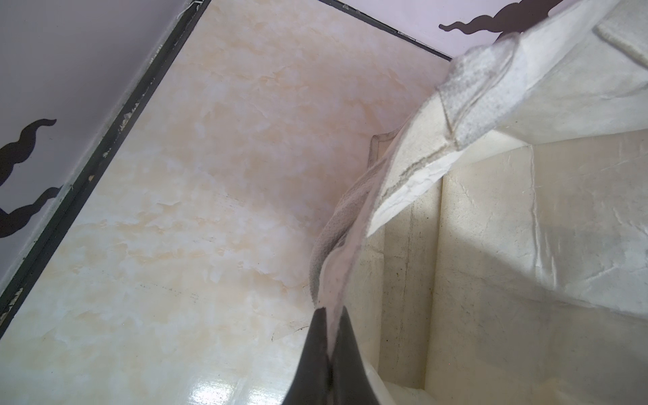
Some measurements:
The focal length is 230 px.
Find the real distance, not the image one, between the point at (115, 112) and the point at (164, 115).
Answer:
Approx. 9.9 centimetres
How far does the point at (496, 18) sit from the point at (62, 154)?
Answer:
Approx. 73.8 centimetres
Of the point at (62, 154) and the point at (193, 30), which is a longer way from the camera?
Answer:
The point at (193, 30)
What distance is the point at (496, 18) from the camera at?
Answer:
Approx. 43.3 centimetres
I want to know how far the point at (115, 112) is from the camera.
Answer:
Approx. 34.6 centimetres
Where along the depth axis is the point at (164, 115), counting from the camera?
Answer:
Approx. 31.9 centimetres
